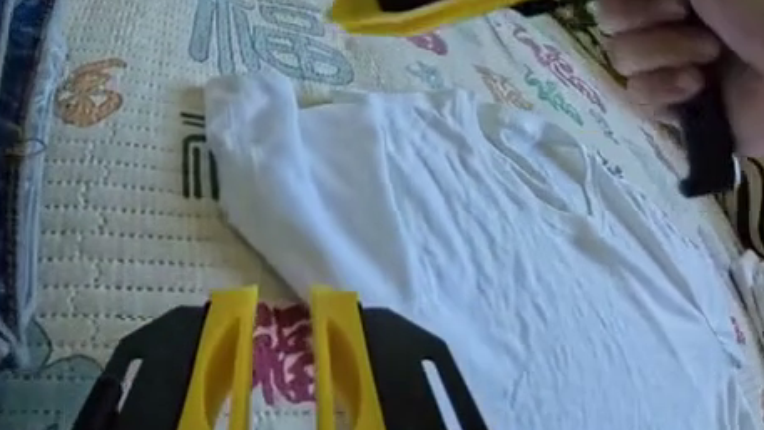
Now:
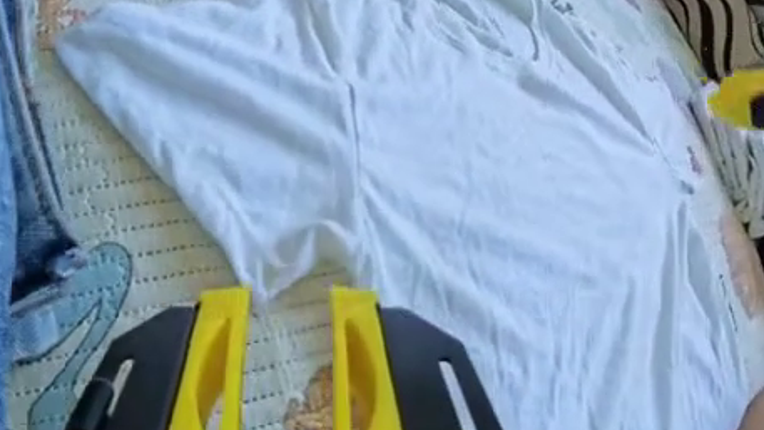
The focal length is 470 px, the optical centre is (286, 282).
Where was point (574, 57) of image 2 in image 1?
[625, 219]
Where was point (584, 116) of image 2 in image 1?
[638, 282]
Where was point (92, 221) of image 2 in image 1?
[70, 325]
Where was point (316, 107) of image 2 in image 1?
[362, 241]
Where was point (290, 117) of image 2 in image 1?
[329, 247]
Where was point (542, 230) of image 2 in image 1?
[598, 406]
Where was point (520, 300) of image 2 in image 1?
out of view
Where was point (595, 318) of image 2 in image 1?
out of view
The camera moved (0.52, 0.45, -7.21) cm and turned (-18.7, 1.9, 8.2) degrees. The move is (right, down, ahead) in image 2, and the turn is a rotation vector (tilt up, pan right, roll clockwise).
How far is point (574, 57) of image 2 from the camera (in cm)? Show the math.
In image 1: (625, 219)
Lens distortion: too large to triangulate
Estimated depth ≈ 60.7 cm
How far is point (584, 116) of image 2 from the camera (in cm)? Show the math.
In image 1: (638, 282)
Lens distortion: too large to triangulate
Estimated depth ≈ 56.1 cm
